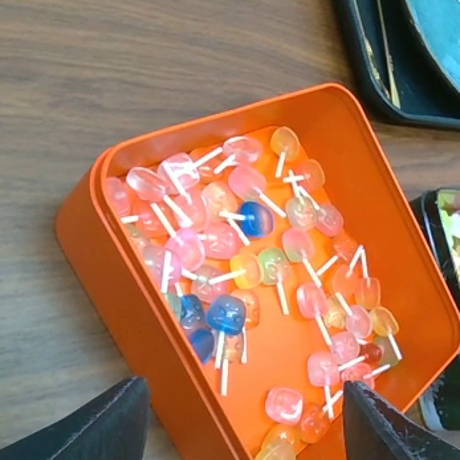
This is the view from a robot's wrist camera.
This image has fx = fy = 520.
Looking down the gripper's axis, the fingertips are behind the orange tray at column 216, row 432 by 2.7 cm.
Relative to the end effector, the orange tray at column 216, row 432 falls on the left.
